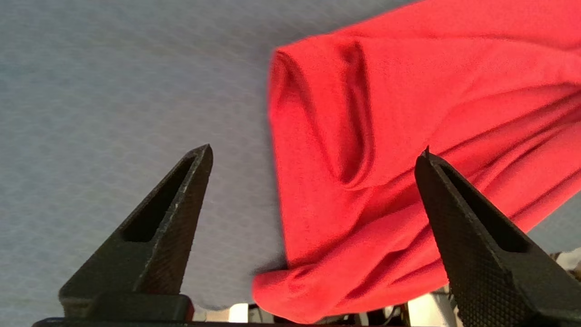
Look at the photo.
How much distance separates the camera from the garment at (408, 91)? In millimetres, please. 150 mm
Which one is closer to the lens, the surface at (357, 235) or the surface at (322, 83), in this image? the surface at (322, 83)
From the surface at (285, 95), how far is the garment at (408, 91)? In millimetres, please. 62 mm
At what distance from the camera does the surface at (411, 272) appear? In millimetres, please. 185 mm
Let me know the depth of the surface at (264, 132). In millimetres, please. 160 mm
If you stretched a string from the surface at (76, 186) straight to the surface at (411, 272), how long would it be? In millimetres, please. 198 mm
